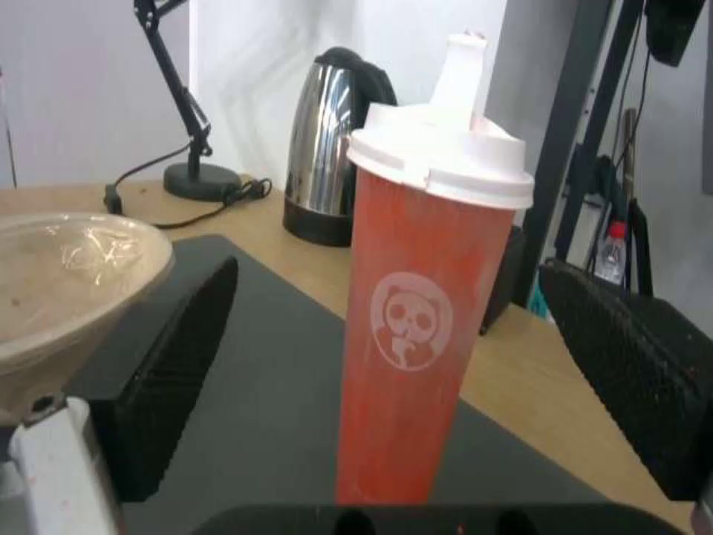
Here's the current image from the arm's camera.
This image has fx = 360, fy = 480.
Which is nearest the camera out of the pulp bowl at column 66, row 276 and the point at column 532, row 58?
The pulp bowl at column 66, row 276
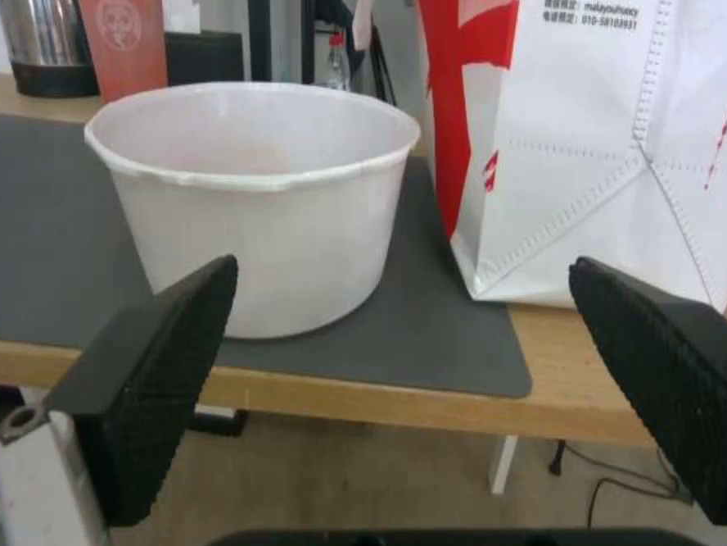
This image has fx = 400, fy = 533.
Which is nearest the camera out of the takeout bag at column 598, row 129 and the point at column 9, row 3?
The takeout bag at column 598, row 129
